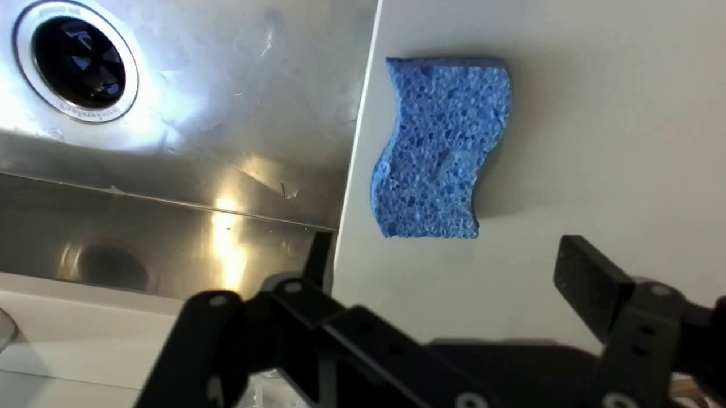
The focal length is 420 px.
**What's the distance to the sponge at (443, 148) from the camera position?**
approx. 9.4 inches

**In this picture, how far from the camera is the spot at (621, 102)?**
approx. 9.3 inches

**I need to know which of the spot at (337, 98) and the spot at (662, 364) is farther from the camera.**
the spot at (337, 98)

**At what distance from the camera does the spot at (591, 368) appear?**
approx. 3.3 inches

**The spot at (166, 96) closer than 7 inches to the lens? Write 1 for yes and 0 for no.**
0

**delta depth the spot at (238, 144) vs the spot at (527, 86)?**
approx. 8.2 inches

